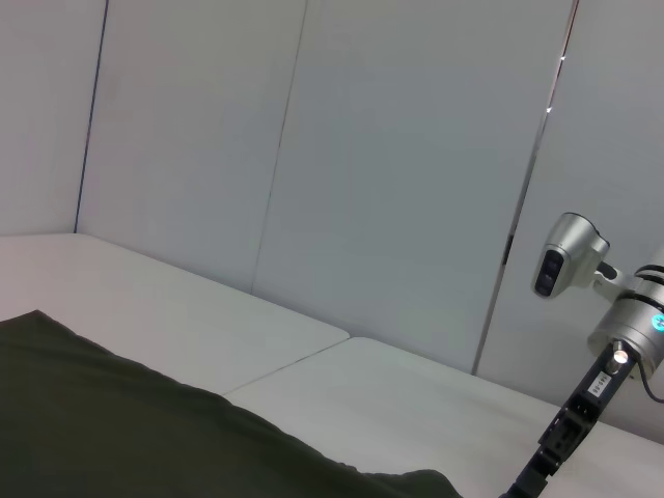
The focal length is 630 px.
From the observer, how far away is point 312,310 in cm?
93.8

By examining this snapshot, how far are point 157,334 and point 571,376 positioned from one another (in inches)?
19.95

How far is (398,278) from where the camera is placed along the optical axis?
2.869 feet

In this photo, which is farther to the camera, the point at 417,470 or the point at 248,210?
the point at 248,210

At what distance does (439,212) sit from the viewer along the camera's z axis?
0.841 m

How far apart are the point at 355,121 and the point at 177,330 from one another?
37.0 centimetres

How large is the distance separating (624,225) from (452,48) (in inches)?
11.92

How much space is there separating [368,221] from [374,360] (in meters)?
0.197

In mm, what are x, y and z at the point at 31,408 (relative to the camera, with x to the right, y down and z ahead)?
(-233, 124, 508)

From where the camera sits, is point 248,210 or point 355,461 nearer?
point 355,461

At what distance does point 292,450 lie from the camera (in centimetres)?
51.6

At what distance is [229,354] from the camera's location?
72.0 cm

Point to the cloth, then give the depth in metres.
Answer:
(156, 437), 0.501 metres

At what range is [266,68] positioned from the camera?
0.924m

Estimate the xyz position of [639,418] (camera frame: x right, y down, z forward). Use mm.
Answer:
(379, 201, 769)

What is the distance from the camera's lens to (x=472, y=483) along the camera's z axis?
555mm

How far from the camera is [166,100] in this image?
1.001 meters
